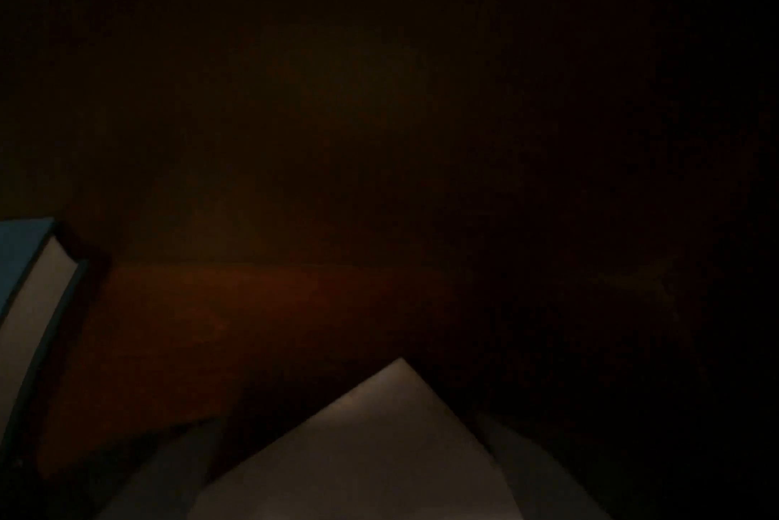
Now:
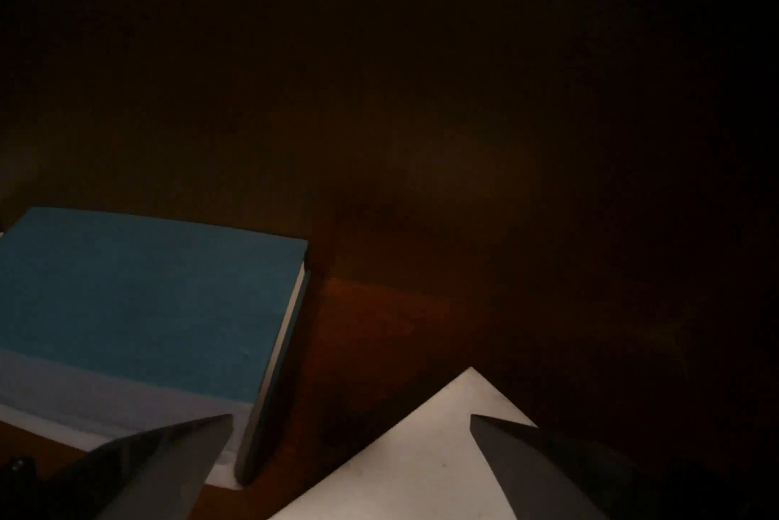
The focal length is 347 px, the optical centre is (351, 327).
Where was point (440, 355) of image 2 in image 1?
[268, 368]
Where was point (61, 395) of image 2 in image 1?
out of view
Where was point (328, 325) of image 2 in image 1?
[99, 341]
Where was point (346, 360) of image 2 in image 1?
[112, 399]
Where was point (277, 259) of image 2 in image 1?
[9, 256]
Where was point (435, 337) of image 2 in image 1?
[265, 338]
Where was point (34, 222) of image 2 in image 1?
out of view
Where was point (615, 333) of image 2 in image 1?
[573, 288]
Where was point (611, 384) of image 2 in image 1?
[567, 378]
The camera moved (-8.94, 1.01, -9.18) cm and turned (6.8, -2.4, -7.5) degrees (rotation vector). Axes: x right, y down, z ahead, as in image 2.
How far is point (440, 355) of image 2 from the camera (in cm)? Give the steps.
In image 1: (268, 368)
Lens distortion: small
Corrected for the turn = (268, 368) rotated by (-6.8, 2.4, 7.5) degrees = (274, 399)
Shift in x = 274 - 440 = -166 px
Pixels from centre = 274 - 351 = -77 px
Depth = (focal length × move right - pixels from centre × move ahead) / shift = (347 × (-8.94) - (-77) × (-9.18)) / (-166) = (-3102.18 - 706.86) / (-166) = -3809.04 / (-166) = 22.9 cm
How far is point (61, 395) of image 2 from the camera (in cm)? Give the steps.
In image 1: out of view, so can't triangulate
Depth ≈ 15.2 cm
